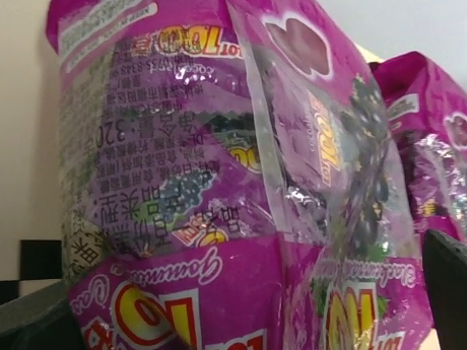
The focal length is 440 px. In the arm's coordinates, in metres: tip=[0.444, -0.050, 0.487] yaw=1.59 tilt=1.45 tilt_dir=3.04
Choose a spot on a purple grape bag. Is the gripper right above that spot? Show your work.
Purple grape bag: at (458, 153)
Going straight down, the gripper lands at: (217, 267)
Error right in the picture ≈ 0.125 m
Error up in the picture ≈ 0.086 m
Picture right, in the arm's axes = (cos(yaw), sin(yaw)) = (cos(1.59), sin(1.59)) = (-0.019, 1.000)
Picture up, in the arm's axes = (-sin(yaw), cos(yaw)) = (-1.000, -0.019)
Move = error right × picture right + error up × picture up = 0.125 × (-0.019, 1.000) + 0.086 × (-1.000, -0.019) = (-0.088, 0.123) m
Goal = tip + move = (0.444, -0.050) + (-0.088, 0.123) = (0.356, 0.073) m
Distance to move = √((-0.088)² + 0.123²) = 0.151 m
Lined up (within 0.02 m)? 0.151 ≥ 0.02, so no
